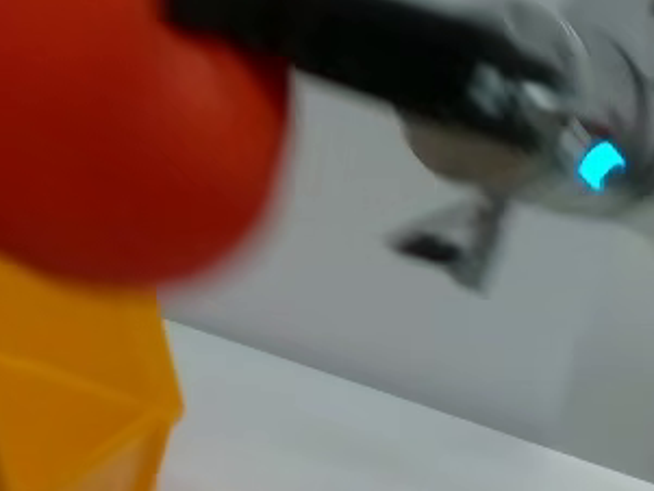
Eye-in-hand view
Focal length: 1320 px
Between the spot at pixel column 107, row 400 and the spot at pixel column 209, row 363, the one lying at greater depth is the spot at pixel column 209, row 363.
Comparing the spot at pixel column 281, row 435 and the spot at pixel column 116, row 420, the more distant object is the spot at pixel column 281, row 435.
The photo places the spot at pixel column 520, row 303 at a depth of 81.0 cm.
